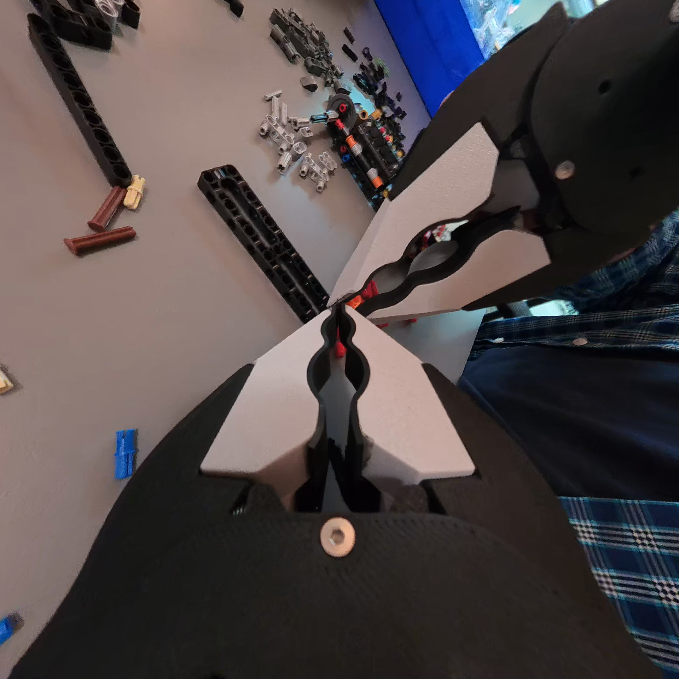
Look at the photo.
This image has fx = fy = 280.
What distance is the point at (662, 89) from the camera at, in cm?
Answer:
~8.8 centimeters.
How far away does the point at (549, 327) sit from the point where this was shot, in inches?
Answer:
~12.4 inches.
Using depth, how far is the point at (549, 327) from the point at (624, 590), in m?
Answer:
~0.244 meters.
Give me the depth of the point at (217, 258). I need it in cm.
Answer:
~14.7 centimeters.
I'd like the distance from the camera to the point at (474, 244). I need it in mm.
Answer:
~124 millimeters.
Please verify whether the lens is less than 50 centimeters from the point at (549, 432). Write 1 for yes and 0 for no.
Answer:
1
